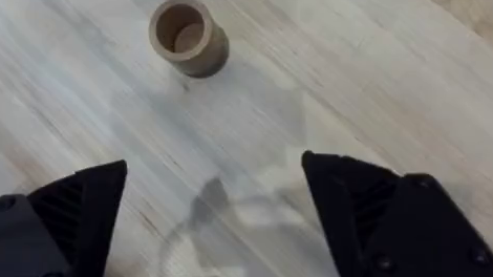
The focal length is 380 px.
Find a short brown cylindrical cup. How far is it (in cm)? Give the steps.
Pixel: (187, 38)
Edges: (161, 4), (214, 72)
Size in pixels = √((214 − 161)² + (72 − 4)²) = 86 px
True size ≈ 8.1 cm
Distance from the camera = focal length × true size / size in pixels = 380 × 8.1 / 86 = 35.8 cm
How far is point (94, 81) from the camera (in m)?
0.408
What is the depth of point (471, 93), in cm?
33.7
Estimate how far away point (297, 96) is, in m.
0.366
